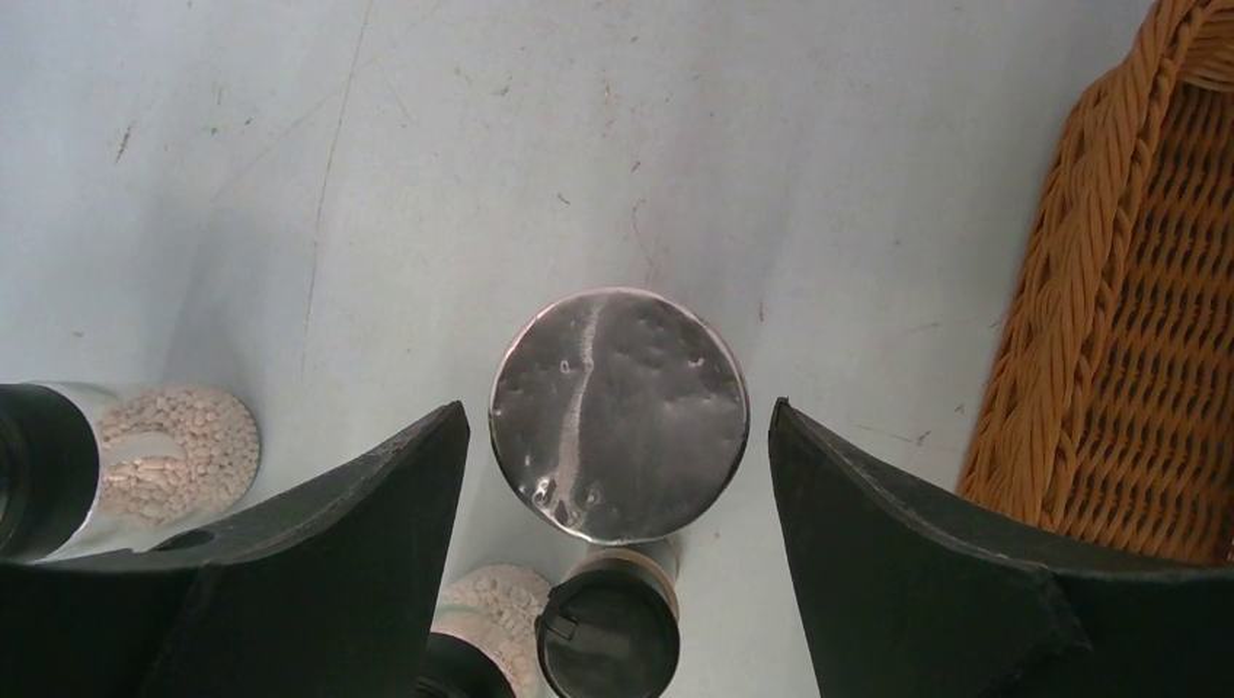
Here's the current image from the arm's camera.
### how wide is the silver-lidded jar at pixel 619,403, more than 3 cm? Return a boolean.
True

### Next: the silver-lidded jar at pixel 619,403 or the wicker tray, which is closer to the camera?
That's the silver-lidded jar.

